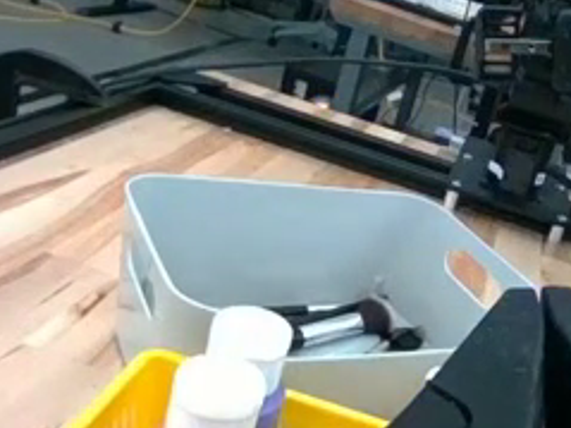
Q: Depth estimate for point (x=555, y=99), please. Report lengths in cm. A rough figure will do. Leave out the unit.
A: 68
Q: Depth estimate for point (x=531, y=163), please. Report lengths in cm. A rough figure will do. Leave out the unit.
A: 72
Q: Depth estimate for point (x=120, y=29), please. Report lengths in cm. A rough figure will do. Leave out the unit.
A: 473
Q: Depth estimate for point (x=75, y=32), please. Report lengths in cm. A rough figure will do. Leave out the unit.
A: 446
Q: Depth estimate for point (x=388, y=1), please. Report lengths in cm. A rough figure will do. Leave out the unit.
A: 220
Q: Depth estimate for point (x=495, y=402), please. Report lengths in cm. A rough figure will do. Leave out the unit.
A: 7
